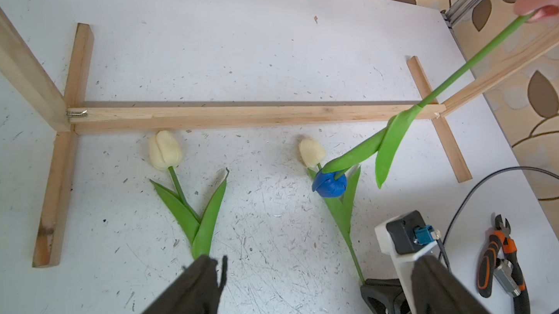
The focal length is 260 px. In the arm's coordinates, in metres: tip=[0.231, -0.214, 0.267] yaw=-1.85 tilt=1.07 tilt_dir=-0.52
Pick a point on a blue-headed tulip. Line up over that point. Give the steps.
Blue-headed tulip: pixel (328, 183)
Where the gripper would land: (228, 282)
Offset right in the image ≈ 0.083 m
Offset up in the image ≈ 0.090 m
Image right, in the arm's axes = (cos(yaw), sin(yaw)) = (cos(-1.85), sin(-1.85)) = (-0.276, -0.961)
Image up, in the arm's axes = (-sin(yaw), cos(yaw)) = (0.961, -0.276)
Move = offset right × image right + offset up × image up = 0.083 × (-0.276, -0.961) + 0.090 × (0.961, -0.276) = (0.064, -0.105) m
New position = tip + move = (0.231, -0.214) + (0.064, -0.105) = (0.295, -0.319) m
Length of the move = √(0.064² + (-0.105)²) = 0.123 m
Lined up already (within 0.02 m)? 0.123 ≥ 0.02, so no
